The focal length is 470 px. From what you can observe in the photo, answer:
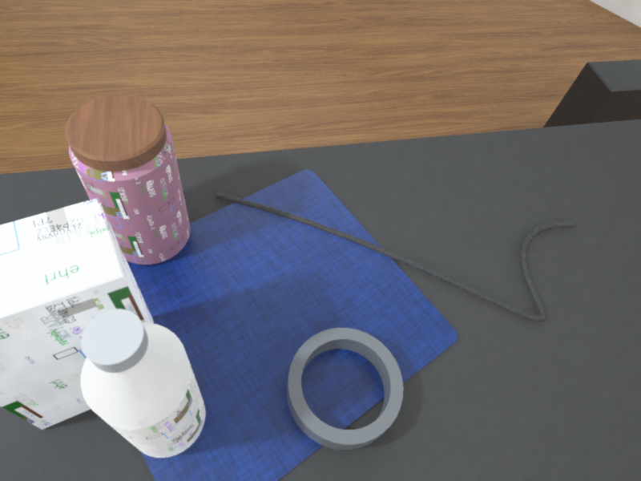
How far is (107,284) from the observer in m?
0.256

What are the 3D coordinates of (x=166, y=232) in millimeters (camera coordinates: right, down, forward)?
(-140, -7, 425)

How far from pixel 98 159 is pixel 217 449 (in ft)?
0.793

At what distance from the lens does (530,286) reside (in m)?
0.491

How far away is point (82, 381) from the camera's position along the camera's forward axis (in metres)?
0.270

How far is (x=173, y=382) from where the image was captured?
0.273 meters

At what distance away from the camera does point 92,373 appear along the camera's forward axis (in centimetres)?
25.5

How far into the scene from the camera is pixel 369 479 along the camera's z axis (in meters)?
0.377

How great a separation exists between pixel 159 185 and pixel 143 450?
0.203 meters

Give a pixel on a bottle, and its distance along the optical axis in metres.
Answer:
[141,383], 0.256 metres

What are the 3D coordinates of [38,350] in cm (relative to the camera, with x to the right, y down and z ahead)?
(-16.7, 6.5, 27.6)

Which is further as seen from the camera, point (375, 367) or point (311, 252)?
point (311, 252)

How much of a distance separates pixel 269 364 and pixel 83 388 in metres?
0.176

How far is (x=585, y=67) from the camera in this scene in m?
1.479

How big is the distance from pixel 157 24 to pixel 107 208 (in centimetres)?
202.0

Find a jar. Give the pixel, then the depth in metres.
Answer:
(131, 175), 0.352 metres

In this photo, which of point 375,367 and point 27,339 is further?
point 375,367

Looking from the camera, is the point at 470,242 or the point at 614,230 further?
the point at 614,230

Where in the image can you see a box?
[56, 306]

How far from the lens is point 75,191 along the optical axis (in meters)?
0.499
